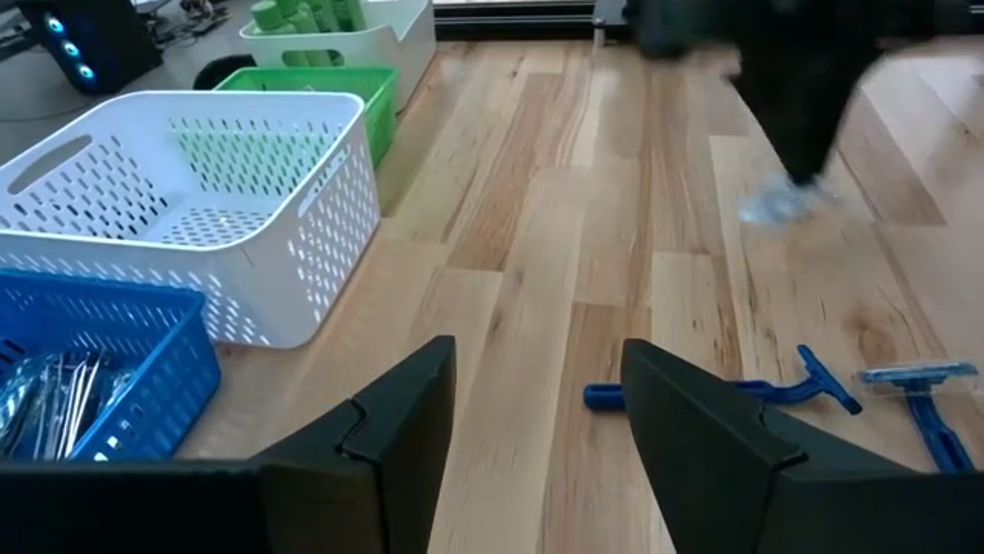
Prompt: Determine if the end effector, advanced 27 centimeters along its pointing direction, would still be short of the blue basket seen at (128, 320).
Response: No

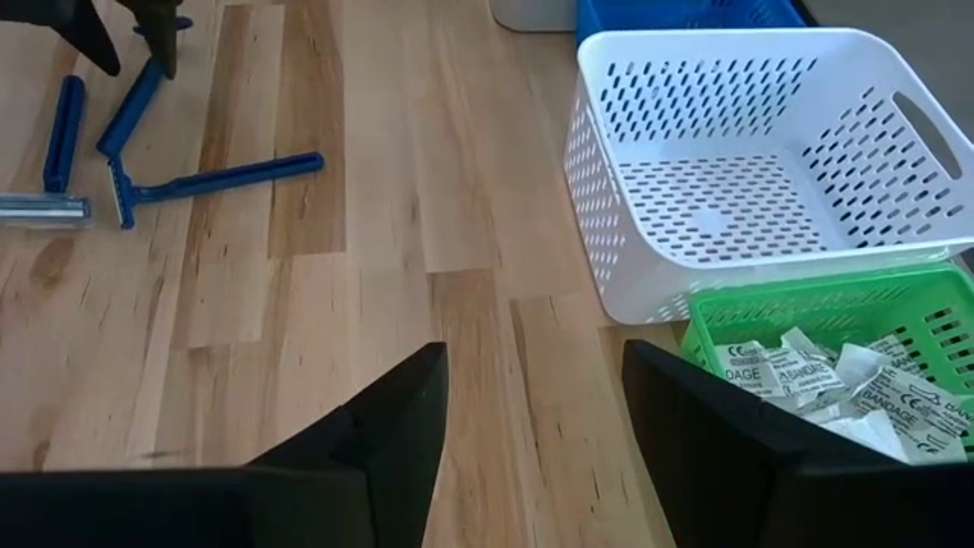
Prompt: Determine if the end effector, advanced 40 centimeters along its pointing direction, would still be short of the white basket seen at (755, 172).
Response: No

